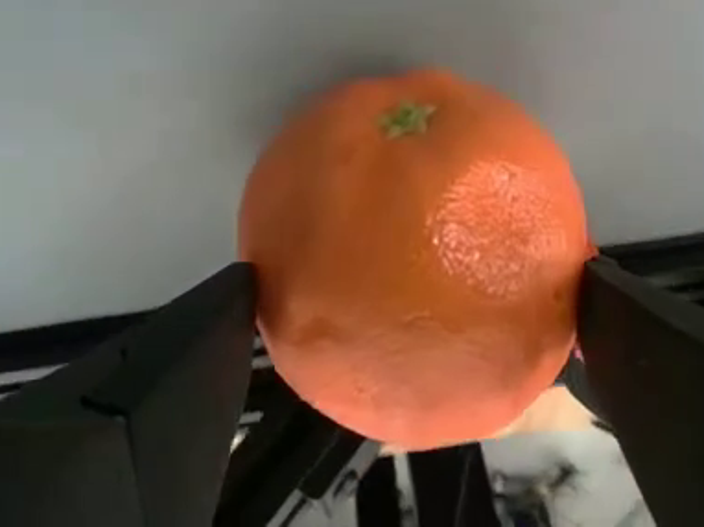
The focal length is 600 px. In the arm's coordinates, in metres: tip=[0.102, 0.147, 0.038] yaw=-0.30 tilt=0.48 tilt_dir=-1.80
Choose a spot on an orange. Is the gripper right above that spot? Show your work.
Orange: pixel (415, 251)
Where the gripper would land: (431, 293)
Gap right in the picture ≈ -0.005 m
Gap up in the picture ≈ 0.020 m
Picture right, in the arm's axes = (cos(yaw), sin(yaw)) = (cos(-0.30), sin(-0.30)) = (0.955, -0.296)
Picture up, in the arm's axes = (-sin(yaw), cos(yaw)) = (0.296, 0.955)
Move = gap right * picture right + gap up * picture up = -0.005 * (0.955, -0.296) + 0.020 * (0.296, 0.955) = (0.001, 0.021) m
Goal = tip + move = (0.102, 0.147) + (0.001, 0.021) = (0.103, 0.168) m
Length of the move = sqrt(0.001^2 + 0.021^2) = 0.021 m
Lined up (within 0.02 m)? 0.021 >= 0.02, so no
